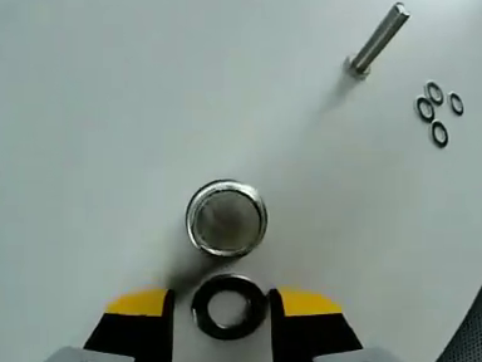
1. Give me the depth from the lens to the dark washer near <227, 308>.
roughly 12.5 centimeters
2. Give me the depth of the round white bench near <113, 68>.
roughly 14.9 centimeters
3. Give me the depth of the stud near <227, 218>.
roughly 13.1 centimeters
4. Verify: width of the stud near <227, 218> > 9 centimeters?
no
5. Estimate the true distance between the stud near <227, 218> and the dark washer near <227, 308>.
roughly 4.8 centimeters
